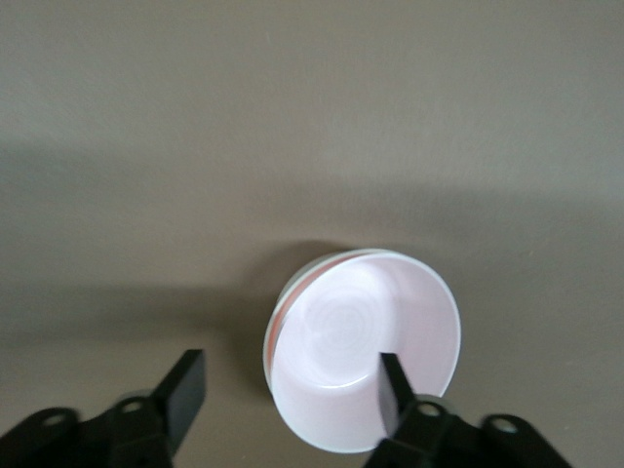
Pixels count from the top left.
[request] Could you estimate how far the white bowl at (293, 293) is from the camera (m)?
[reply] ~0.213 m
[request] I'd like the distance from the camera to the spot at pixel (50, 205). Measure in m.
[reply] ~0.205 m
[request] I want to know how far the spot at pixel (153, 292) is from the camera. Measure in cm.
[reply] ~22.5 cm
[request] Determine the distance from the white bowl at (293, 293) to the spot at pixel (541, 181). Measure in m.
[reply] ~0.201 m
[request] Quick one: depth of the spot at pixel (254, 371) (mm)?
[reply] ~246 mm
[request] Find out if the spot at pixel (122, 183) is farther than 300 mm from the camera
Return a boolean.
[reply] false
